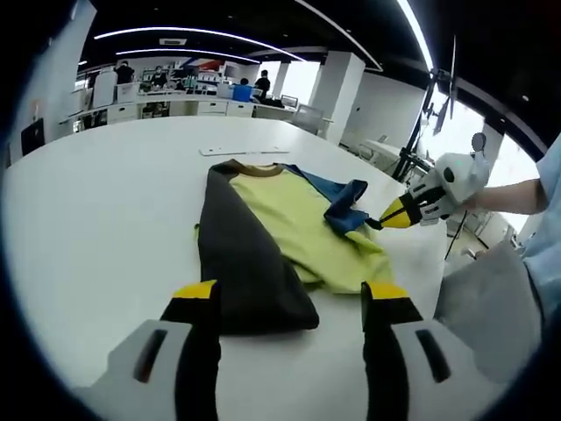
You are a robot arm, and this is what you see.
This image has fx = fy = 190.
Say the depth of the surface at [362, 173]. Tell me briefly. Looks like 65.6 centimeters.
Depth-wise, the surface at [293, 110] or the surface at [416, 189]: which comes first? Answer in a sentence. The surface at [416, 189] is closest.
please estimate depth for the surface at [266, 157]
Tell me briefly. About 52.1 centimeters.
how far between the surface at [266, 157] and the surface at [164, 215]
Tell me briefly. Roughly 35.5 centimeters.
